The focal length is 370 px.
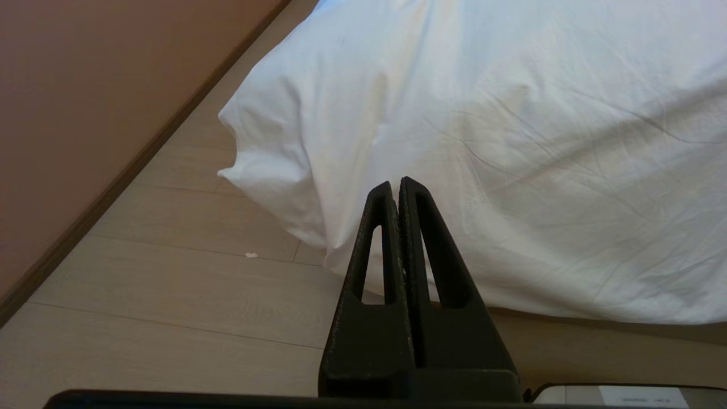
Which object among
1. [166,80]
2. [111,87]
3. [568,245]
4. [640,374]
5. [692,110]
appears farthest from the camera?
[166,80]

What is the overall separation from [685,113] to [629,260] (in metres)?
0.159

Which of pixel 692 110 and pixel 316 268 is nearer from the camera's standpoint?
pixel 692 110

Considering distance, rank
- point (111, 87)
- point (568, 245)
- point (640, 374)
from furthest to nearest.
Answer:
point (111, 87) > point (640, 374) > point (568, 245)

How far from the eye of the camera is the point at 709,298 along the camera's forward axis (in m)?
0.413

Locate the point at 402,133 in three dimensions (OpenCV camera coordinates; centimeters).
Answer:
(3.9, -7.8, 38.8)

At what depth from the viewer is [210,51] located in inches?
57.98

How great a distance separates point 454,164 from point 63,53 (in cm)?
103.8

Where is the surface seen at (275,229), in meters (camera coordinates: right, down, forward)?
(-0.235, 0.055, 0.972)

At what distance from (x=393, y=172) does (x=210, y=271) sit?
66.8 centimetres

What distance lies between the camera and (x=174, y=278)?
2.898 ft

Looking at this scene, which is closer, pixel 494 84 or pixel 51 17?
pixel 494 84

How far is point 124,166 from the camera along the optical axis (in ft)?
3.632

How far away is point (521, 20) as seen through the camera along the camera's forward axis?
386 mm

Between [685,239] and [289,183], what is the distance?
1.413 ft

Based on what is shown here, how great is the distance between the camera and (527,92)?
1.178 ft

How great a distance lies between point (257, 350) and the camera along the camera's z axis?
76.7cm

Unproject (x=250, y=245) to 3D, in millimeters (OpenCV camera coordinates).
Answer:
(-292, 93, 942)

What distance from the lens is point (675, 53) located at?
1.091 feet

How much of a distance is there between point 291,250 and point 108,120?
2.168 feet

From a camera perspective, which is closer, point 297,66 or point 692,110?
point 692,110

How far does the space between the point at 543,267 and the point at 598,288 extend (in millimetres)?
67

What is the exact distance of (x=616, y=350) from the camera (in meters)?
0.731
